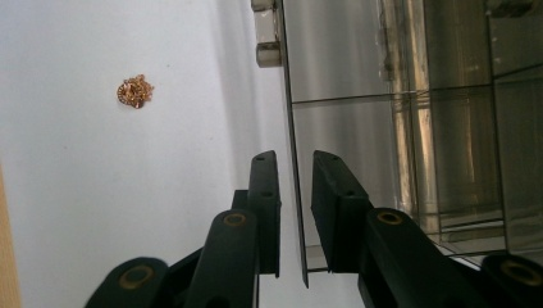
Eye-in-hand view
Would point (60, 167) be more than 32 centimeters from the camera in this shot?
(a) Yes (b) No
(b)
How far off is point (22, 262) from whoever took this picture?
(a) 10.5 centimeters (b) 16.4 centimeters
(b)
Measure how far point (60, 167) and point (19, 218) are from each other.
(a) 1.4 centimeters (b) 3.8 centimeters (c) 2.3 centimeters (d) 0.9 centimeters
(b)
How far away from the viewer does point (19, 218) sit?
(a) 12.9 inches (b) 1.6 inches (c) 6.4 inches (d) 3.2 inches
(c)
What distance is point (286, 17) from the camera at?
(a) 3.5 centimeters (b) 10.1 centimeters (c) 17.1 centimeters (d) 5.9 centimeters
(c)
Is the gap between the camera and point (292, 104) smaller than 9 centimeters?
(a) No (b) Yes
(a)
